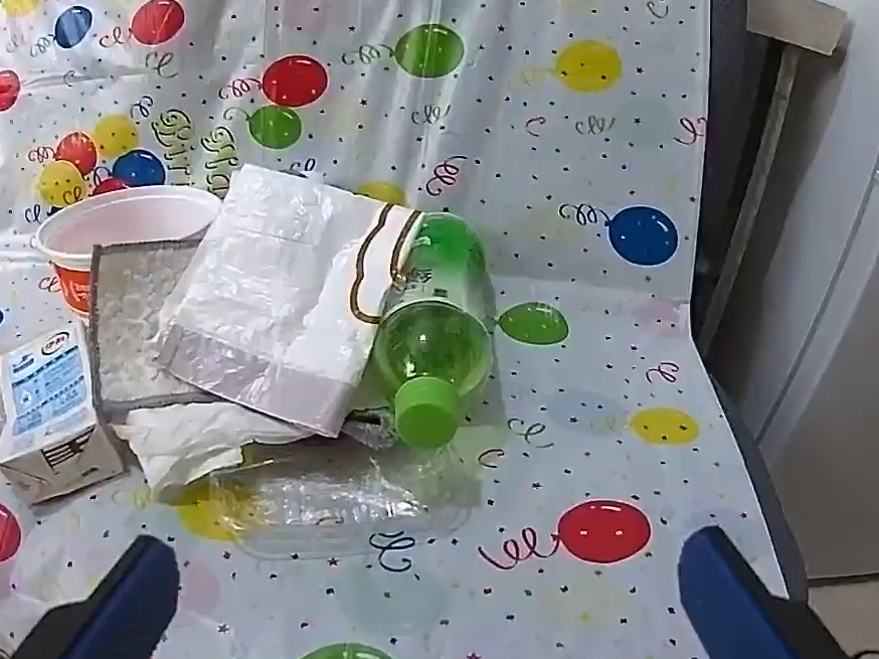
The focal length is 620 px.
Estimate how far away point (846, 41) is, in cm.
44.6
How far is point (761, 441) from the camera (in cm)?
63.4
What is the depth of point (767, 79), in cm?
50.1
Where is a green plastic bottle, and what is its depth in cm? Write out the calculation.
Position in the image: (435, 334)
Edges: (385, 312), (491, 354)
Span in pixels = sqrt((491 - 385)^2 + (354 - 312)^2) = 114 px
Actual span ≈ 6.1 cm
Depth = focal length * actual span / span in pixels = 620 * 6.1 / 114 = 33.2 cm
